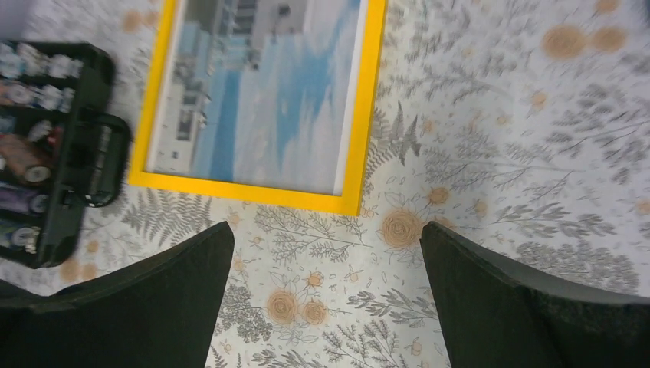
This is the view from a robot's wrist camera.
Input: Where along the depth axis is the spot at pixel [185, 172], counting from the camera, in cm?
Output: Approximately 46.5 cm.
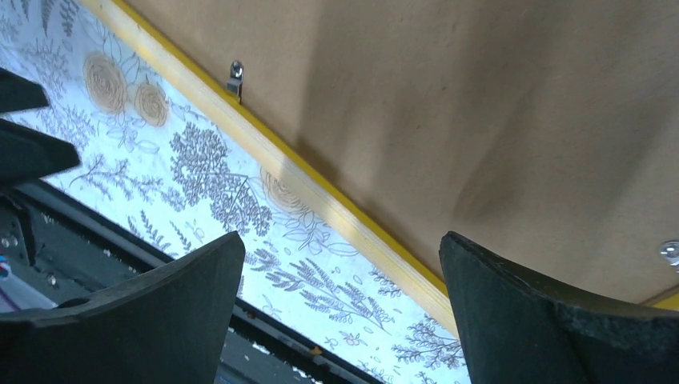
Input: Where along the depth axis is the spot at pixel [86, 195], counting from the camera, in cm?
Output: Approximately 28.3 cm.
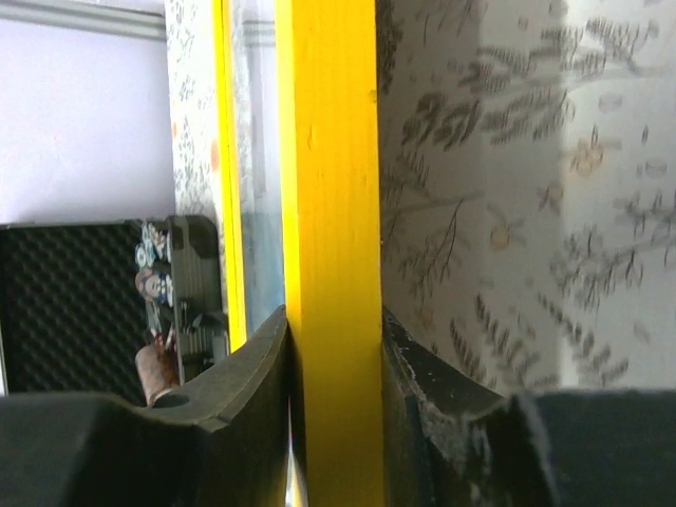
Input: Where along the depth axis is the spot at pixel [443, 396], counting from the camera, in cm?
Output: Approximately 7.5 cm.
